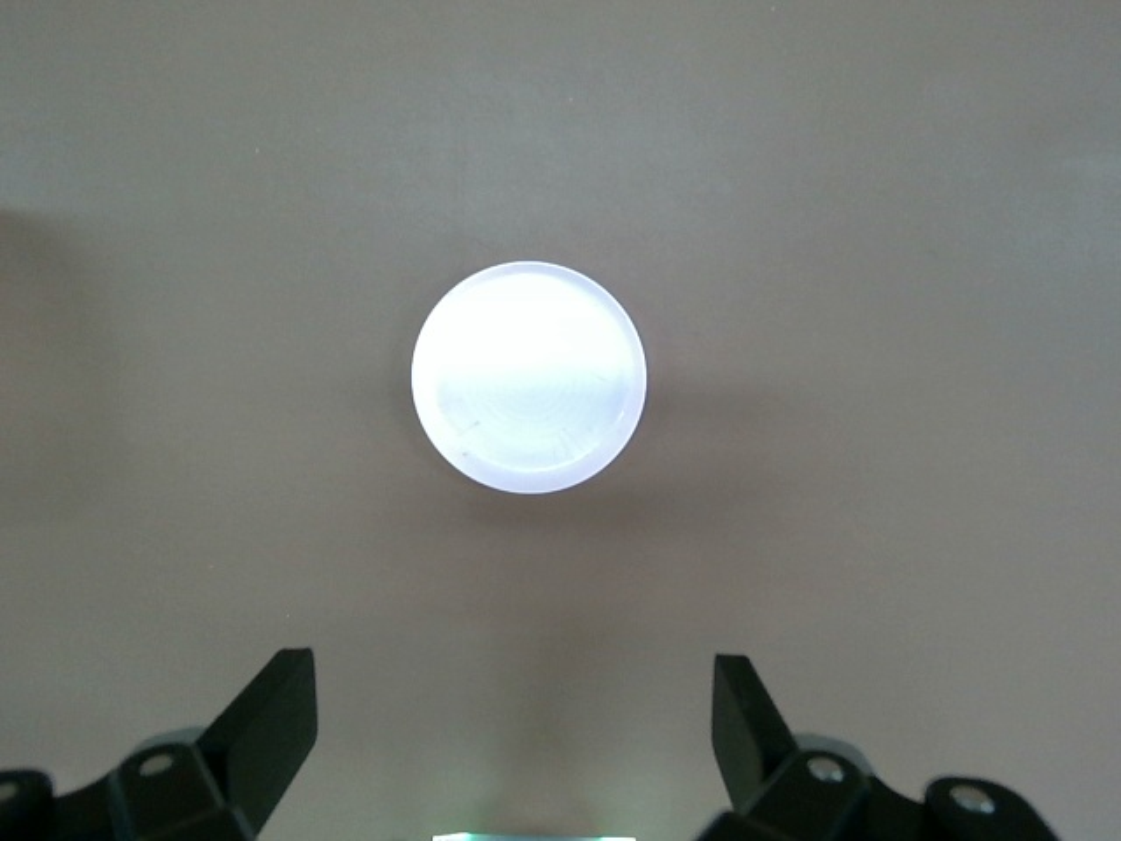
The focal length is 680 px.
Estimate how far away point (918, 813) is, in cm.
10.0
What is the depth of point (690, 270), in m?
0.53
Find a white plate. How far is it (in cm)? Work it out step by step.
Position in the image: (528, 377)
Edge pixels: (412, 377), (647, 377)
Apparent size = 647 - 412 = 235 px
Physical size ≈ 18.6 cm
Distance from the camera = focal length * physical size / apparent size = 680 * 18.6 / 235 = 53.8 cm
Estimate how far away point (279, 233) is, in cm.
52.6
